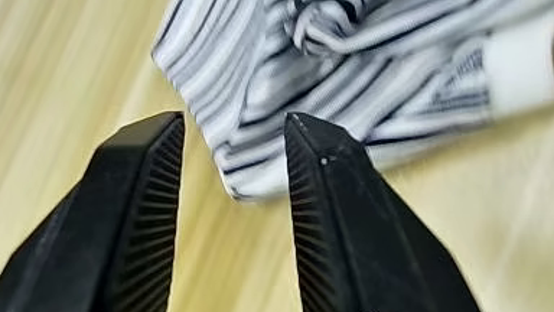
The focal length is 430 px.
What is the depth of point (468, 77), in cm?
12.4
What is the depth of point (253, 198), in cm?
17.1
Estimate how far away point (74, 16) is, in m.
0.404
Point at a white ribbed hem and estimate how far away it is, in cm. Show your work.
Location: (517, 49)
Edges: (522, 21), (539, 106)
Size in the image = sqrt((539 - 522)^2 + (106 - 21)^2) = 87 px
True size ≈ 2.4 cm
Depth = focal length * true size / size in the image = 430 * 2.4 / 87 = 11.9 cm
